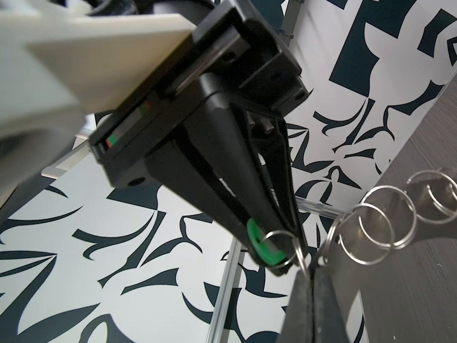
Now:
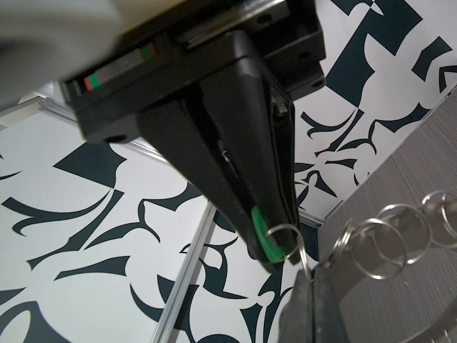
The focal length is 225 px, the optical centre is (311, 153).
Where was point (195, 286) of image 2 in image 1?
[238, 289]
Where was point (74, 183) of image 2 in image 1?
[124, 210]
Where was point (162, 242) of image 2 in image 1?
[204, 252]
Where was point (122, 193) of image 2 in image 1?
[164, 213]
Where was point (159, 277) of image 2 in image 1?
[205, 284]
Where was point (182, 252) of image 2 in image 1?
[223, 259]
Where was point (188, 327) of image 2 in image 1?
[236, 326]
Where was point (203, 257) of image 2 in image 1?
[241, 261]
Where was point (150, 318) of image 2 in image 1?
[203, 321]
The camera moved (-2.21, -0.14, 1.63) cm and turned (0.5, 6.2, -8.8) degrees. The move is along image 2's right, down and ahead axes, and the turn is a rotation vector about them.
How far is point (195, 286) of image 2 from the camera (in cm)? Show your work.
Match in image 1: (238, 289)
Lens distortion: small, but non-square pixels can throw off triangulation
Depth by eye: about 57.4 cm
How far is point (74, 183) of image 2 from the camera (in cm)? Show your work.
Match in image 1: (124, 210)
Lens distortion: small
Without the rotation = (124, 210) rotated by (-0.5, -6.2, 8.8) degrees = (70, 184)
Disparity in x = 70 - 74 = -4 px, too small to triangulate
Depth by eye: about 56.6 cm
